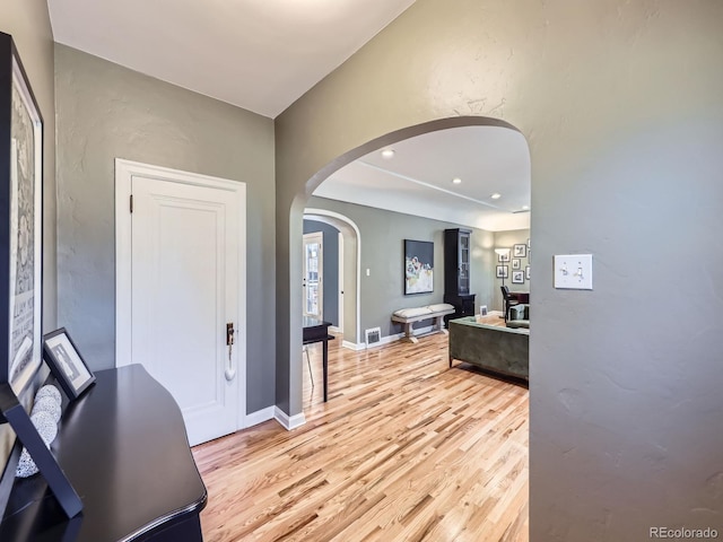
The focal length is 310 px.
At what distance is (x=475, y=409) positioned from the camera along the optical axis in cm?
294

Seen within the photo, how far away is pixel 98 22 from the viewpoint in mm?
1672

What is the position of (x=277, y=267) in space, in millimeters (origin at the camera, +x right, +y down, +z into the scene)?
(-752, -35, 2730)

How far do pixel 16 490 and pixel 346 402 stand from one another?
8.50 ft

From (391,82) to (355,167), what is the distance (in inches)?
97.5

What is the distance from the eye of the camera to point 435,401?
10.2 feet

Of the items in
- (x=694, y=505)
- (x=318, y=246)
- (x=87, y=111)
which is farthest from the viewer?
(x=318, y=246)

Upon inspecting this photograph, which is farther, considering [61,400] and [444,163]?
[444,163]

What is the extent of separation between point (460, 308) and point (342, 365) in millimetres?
3395

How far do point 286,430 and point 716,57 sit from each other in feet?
9.97

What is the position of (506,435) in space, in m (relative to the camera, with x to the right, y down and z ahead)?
(1.18, 1.34, 2.49)

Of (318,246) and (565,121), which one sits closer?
(565,121)

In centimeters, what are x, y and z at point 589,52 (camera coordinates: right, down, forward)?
(77, -74, 103)

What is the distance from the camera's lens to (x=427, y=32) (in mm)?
1523

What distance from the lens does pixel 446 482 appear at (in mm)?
1938

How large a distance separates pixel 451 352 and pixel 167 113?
13.0ft

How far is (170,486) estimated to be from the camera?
78cm

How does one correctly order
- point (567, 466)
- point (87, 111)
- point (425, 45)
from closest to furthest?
1. point (567, 466)
2. point (425, 45)
3. point (87, 111)

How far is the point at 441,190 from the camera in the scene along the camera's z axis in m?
5.19

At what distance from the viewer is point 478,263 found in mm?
8102

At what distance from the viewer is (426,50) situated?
1.52 meters

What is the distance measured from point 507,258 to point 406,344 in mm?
4768

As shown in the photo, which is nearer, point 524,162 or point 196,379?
point 196,379
